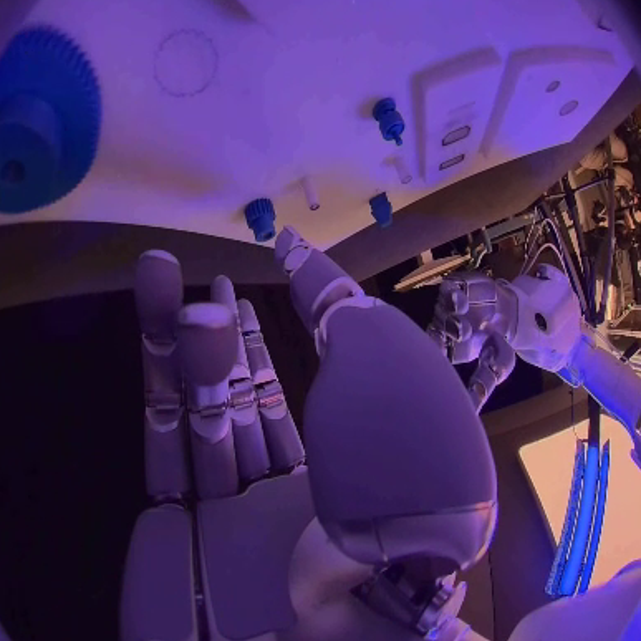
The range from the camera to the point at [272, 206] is 0.16 meters.
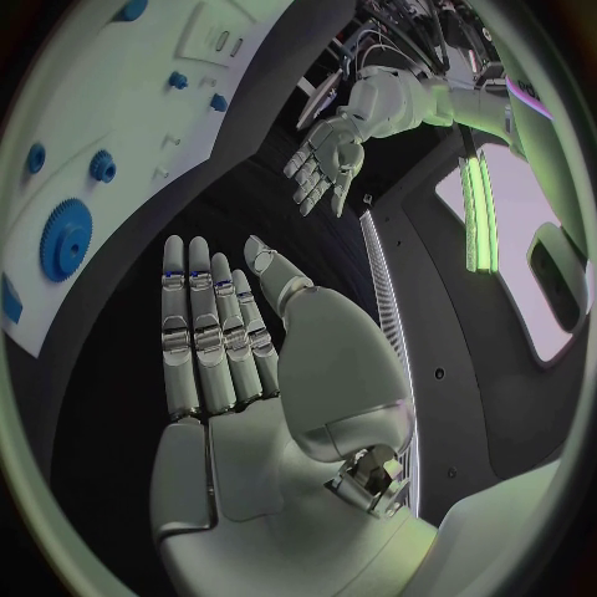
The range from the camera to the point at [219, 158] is 0.36 meters.
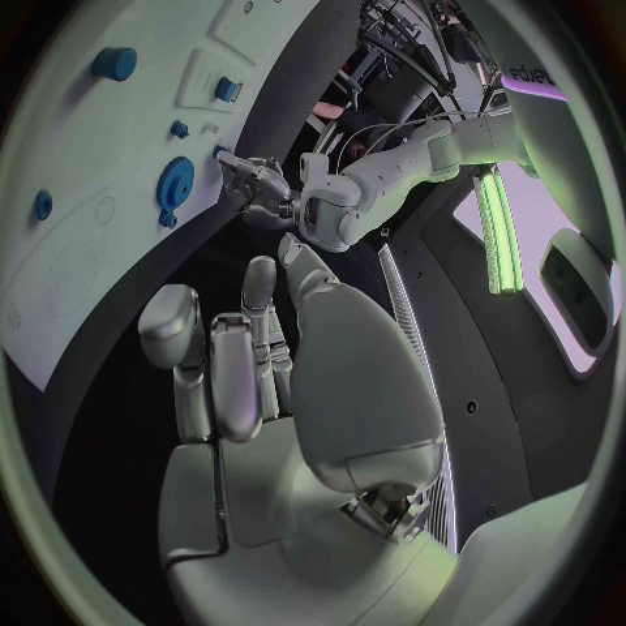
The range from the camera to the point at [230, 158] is 0.22 meters.
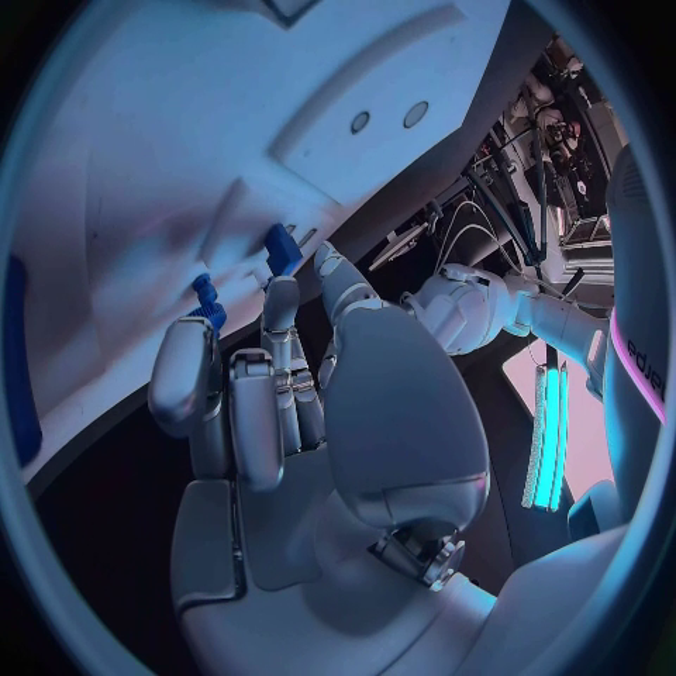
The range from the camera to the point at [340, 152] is 0.09 meters.
